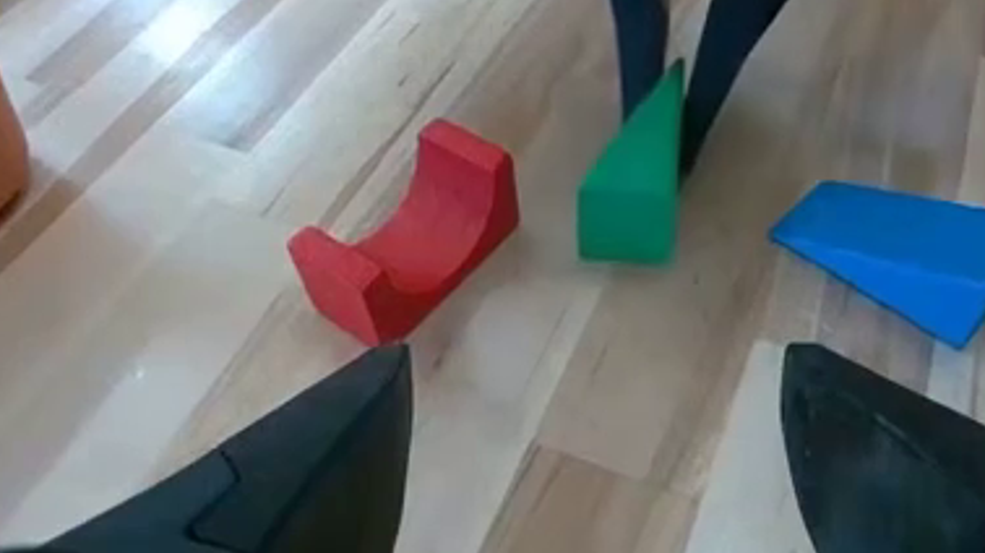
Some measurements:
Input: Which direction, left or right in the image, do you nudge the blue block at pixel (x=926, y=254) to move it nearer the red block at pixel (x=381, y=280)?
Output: left
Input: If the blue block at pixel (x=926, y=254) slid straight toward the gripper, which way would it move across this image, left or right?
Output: left
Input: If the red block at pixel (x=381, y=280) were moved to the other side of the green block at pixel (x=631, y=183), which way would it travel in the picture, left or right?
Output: right
